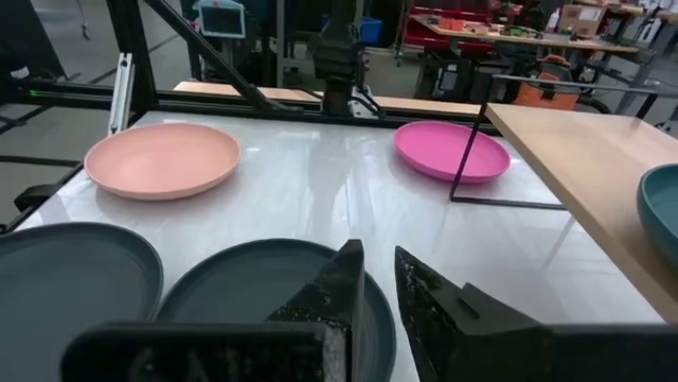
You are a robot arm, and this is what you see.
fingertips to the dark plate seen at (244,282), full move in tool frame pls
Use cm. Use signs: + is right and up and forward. [-10.4, -14.3, 18.3]
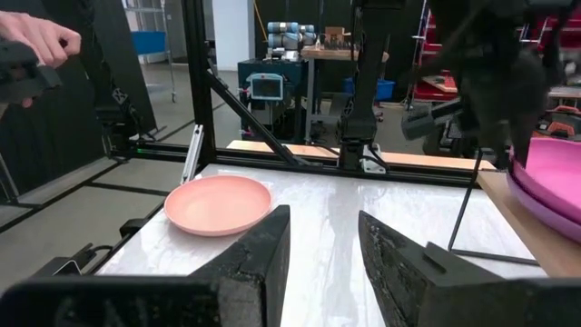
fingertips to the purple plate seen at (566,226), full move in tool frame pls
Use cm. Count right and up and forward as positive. [23.7, -8.9, 13.1]
